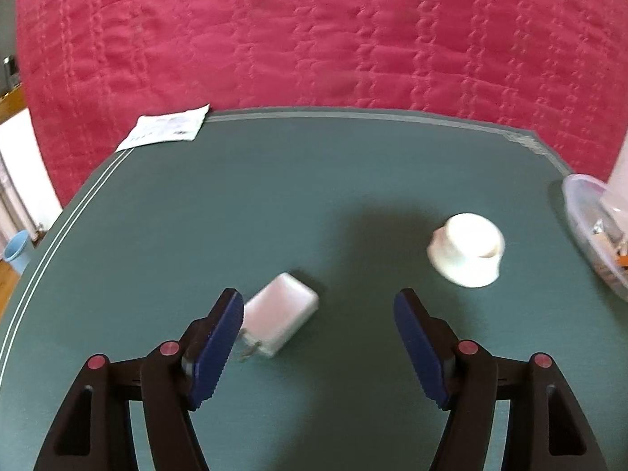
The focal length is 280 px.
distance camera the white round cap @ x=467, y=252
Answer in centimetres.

roughly 17.7 centimetres

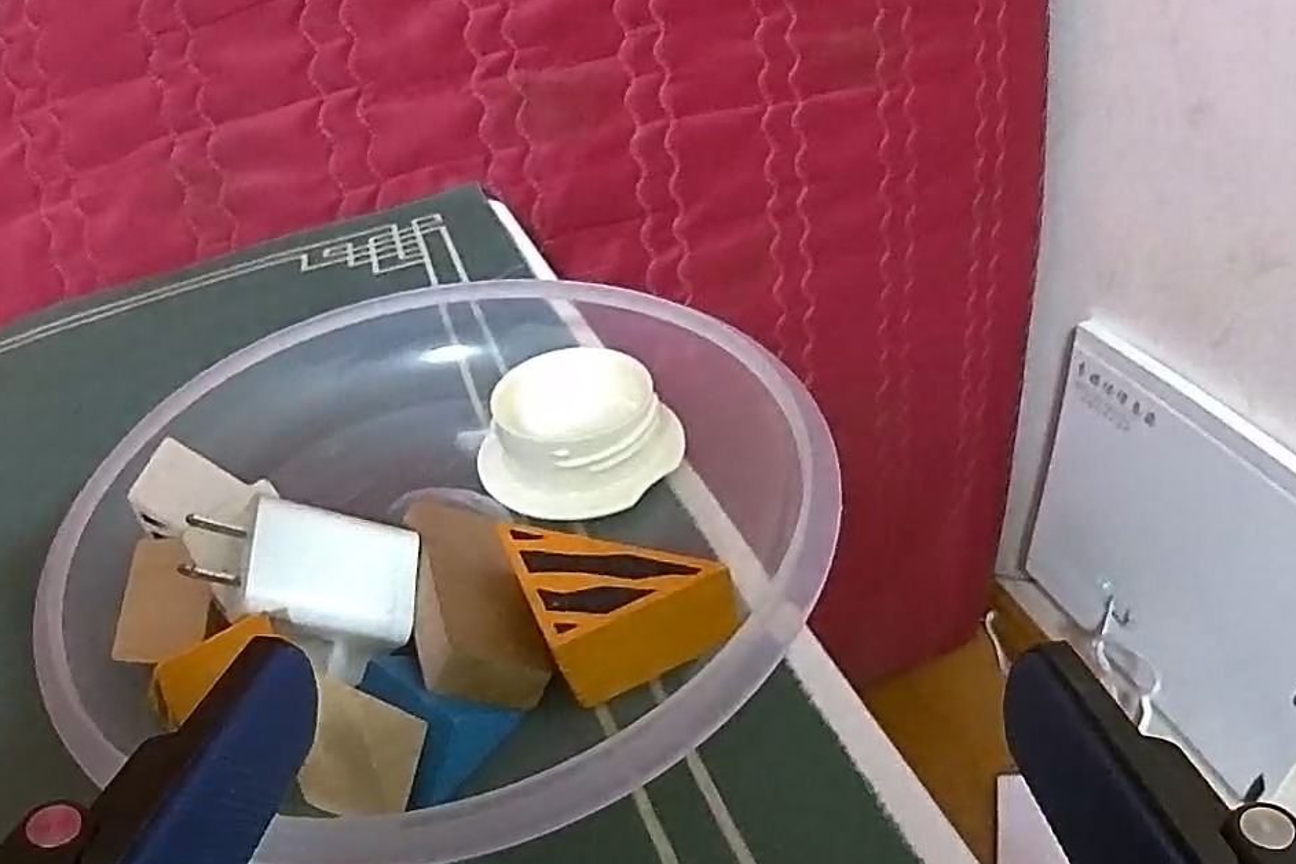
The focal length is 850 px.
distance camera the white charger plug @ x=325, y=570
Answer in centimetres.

roughly 18.5 centimetres

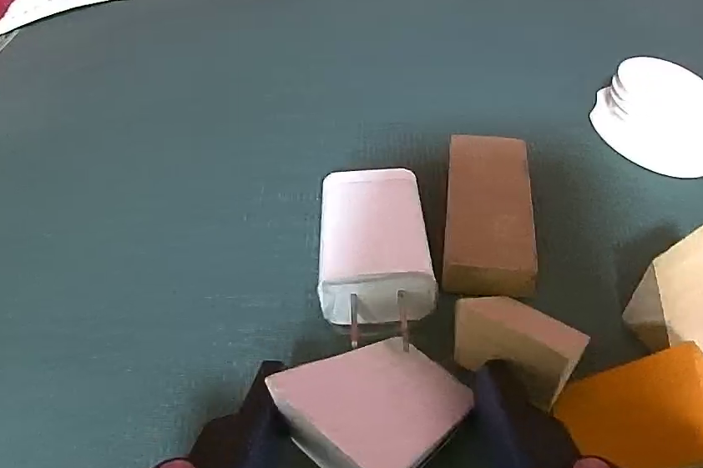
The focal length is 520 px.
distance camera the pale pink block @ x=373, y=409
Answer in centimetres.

roughly 10.4 centimetres

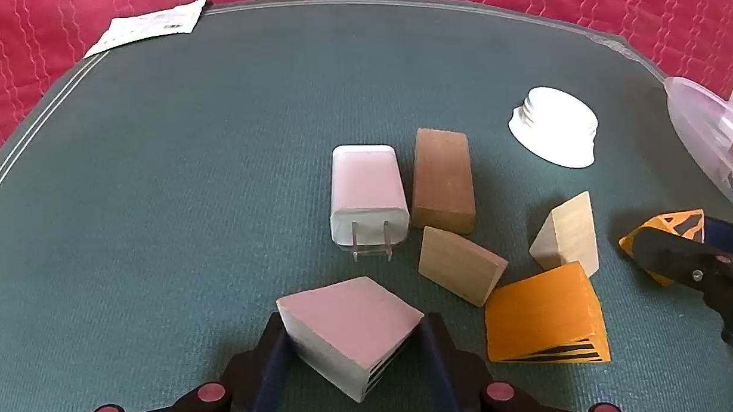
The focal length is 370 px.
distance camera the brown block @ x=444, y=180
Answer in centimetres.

roughly 16.2 centimetres

